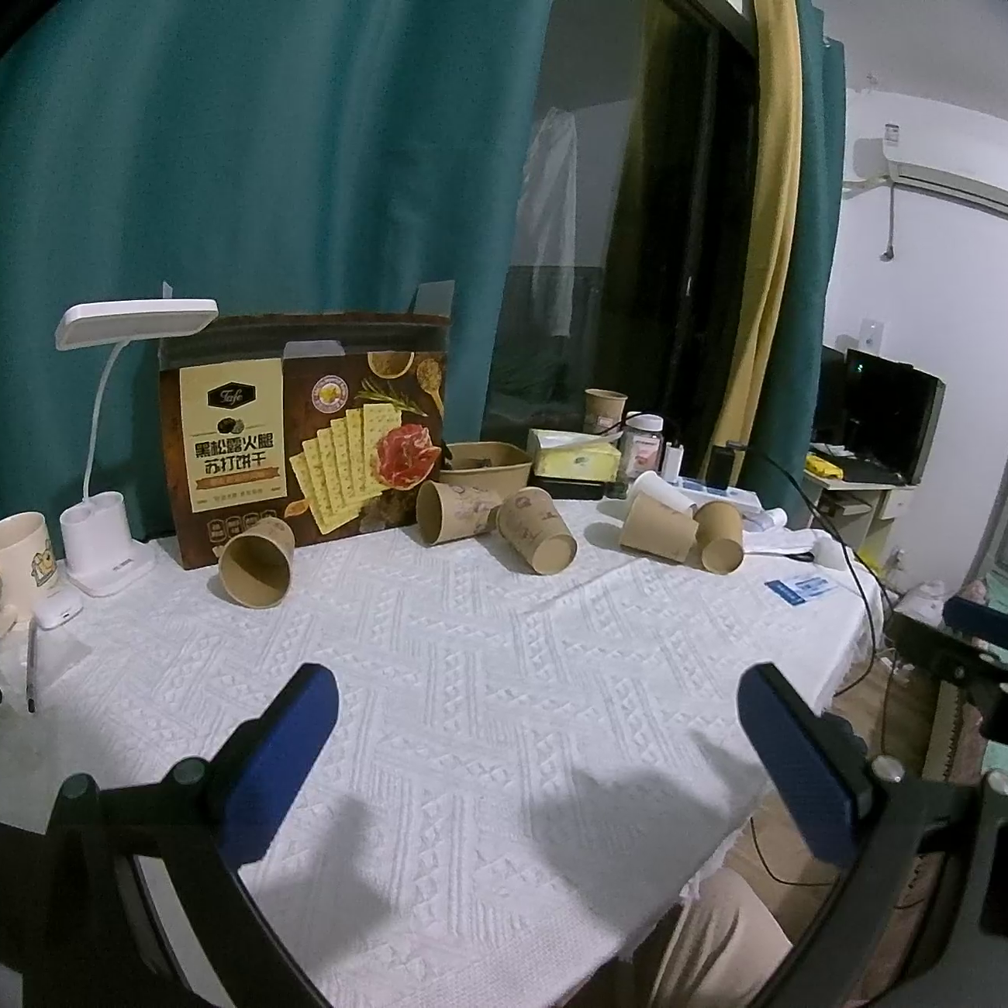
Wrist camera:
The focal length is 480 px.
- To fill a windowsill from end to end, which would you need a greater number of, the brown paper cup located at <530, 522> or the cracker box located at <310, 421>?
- the brown paper cup
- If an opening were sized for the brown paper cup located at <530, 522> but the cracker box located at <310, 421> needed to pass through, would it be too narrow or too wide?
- too narrow
